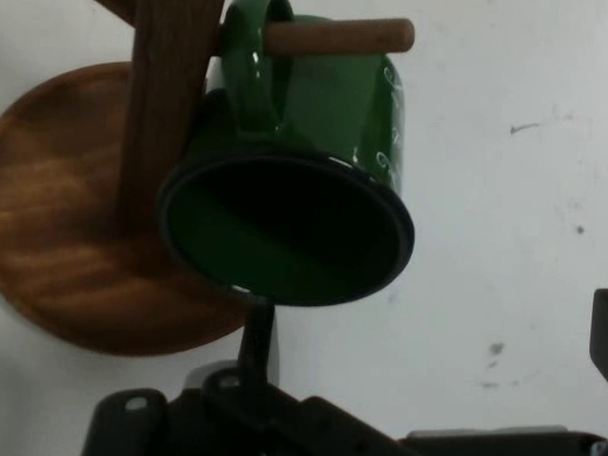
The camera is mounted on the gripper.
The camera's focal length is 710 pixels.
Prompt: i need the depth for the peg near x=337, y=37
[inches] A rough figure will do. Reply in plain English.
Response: Approximately 8 inches.

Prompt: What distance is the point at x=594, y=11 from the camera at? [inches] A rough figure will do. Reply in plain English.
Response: The depth is 20 inches.

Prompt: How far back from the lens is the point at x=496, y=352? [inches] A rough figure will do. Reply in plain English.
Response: Roughly 14 inches from the viewpoint.

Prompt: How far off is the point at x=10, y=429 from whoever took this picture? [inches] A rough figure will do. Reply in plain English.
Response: Roughly 11 inches from the viewpoint.

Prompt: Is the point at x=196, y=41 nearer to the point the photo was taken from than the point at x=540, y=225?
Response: yes

